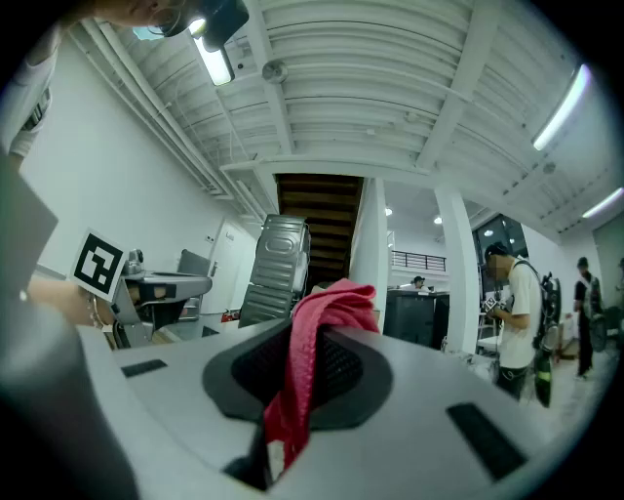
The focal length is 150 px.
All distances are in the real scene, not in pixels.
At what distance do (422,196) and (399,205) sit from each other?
1.672 ft

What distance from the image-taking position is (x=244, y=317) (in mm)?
1363

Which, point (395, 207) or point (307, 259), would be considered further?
point (395, 207)

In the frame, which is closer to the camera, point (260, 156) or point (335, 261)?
point (260, 156)

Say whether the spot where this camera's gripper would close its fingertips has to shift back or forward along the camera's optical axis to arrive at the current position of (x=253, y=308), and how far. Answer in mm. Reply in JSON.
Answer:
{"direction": "forward", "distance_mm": 1287}

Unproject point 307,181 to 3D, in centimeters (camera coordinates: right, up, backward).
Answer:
(4.6, 99.0, -203.9)

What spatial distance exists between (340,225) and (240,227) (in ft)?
7.743

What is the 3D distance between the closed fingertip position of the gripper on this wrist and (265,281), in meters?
1.448

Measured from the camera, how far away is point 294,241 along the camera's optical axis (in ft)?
5.157

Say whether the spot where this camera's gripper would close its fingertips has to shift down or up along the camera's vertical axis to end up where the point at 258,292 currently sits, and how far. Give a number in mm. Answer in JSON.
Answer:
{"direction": "down", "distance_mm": 395}

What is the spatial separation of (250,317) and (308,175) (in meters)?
2.018

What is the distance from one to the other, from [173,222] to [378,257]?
2748 millimetres

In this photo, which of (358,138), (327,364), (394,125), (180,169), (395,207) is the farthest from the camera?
(395,207)

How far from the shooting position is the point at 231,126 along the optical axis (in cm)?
123.6

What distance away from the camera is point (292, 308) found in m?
1.402

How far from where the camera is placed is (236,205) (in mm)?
2977

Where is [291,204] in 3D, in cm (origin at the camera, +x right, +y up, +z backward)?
(-22.5, 74.0, -239.7)

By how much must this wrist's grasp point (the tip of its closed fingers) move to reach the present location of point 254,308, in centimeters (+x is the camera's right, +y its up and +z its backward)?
(-49.4, -54.7, -128.4)

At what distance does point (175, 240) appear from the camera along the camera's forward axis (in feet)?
5.850

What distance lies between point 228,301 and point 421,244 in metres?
4.858

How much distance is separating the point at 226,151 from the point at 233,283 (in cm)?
275.4

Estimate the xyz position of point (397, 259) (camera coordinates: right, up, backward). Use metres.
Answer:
(2.193, -0.247, -3.133)

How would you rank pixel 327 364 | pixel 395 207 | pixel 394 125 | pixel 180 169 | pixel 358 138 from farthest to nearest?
pixel 395 207
pixel 180 169
pixel 358 138
pixel 394 125
pixel 327 364

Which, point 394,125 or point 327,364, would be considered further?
point 394,125

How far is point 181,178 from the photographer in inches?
68.70

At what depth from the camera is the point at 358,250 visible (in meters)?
2.422

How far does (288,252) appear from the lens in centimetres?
154.2
